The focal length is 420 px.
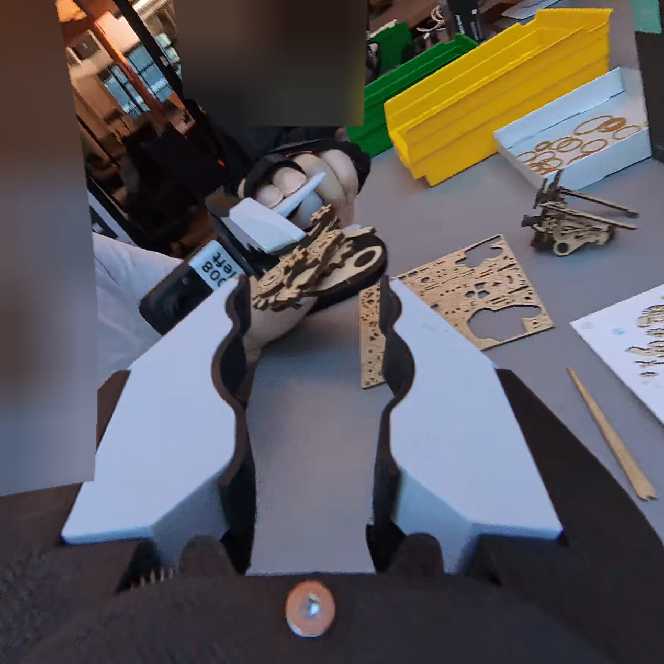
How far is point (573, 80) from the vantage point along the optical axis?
0.569 metres

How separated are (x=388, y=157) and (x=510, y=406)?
33.89 inches

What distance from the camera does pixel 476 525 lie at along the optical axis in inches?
2.55

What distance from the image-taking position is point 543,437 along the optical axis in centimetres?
7.9

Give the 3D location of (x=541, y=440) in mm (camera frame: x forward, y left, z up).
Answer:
(78, -37, -19)

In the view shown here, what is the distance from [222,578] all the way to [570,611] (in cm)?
4.4

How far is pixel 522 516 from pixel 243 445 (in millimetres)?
46

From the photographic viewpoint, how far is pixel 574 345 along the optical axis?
34.3 cm

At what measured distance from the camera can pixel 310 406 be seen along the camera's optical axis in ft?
1.468

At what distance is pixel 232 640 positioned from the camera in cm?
4.9

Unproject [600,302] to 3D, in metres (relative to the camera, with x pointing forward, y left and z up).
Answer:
(0.358, -0.222, 0.026)

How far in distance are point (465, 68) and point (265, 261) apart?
65.6 centimetres

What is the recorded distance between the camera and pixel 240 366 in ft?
0.348

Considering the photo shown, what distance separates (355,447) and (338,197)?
0.218m

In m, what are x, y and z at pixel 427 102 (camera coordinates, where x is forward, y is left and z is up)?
(0.749, -0.169, 0.415)

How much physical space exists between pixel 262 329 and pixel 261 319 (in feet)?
0.067

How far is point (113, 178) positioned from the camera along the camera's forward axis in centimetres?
388.1

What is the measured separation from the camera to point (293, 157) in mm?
272
